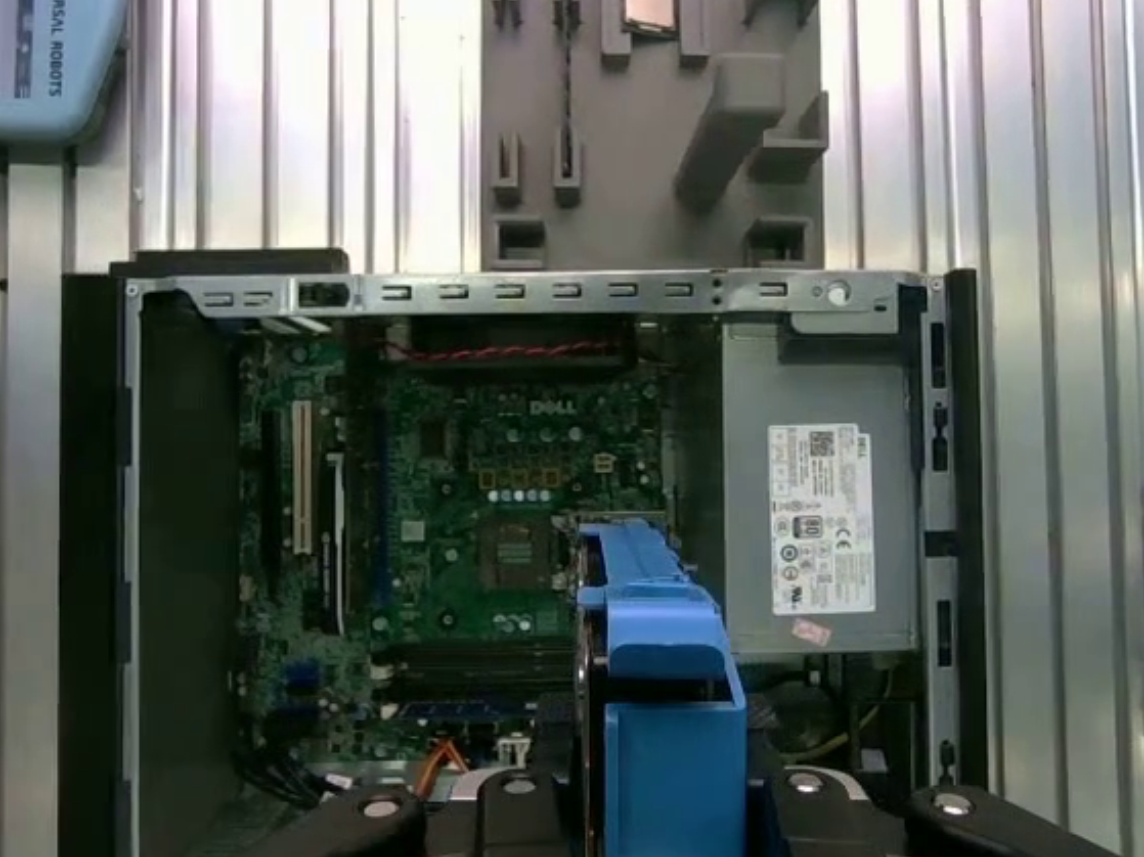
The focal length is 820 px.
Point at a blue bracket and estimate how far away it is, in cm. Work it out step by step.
Location: (674, 755)
Edge pixels: (605, 711), (743, 697)
Size in the image = √((743 - 605)² + (711 - 697)²) = 139 px
True size ≈ 2.1 cm
Distance = focal length × true size / size in the image = 820 × 2.1 / 139 = 12.4 cm
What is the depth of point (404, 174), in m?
0.493
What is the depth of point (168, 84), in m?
0.490
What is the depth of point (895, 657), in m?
0.371
